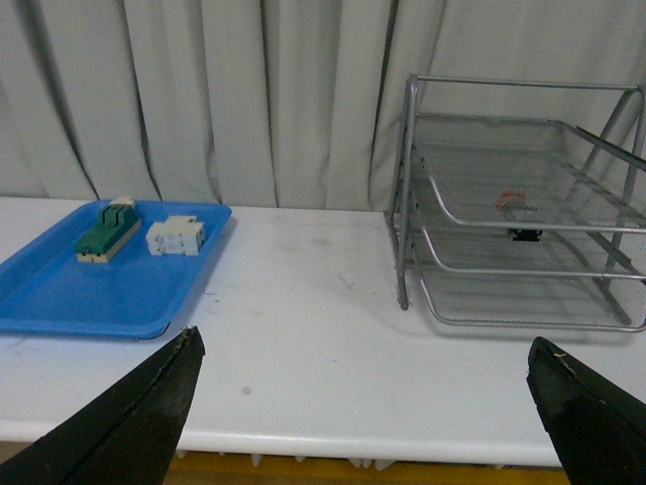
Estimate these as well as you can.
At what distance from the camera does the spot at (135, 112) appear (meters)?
Depth: 0.658 m.
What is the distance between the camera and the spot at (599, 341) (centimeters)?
Depth: 48.2 cm.
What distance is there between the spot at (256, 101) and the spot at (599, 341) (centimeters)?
Just about 57.6 cm.
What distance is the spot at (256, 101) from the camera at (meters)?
It's about 0.633 m away.
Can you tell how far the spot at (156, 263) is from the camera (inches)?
It's 23.5 in away.
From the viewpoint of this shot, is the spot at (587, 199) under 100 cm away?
yes
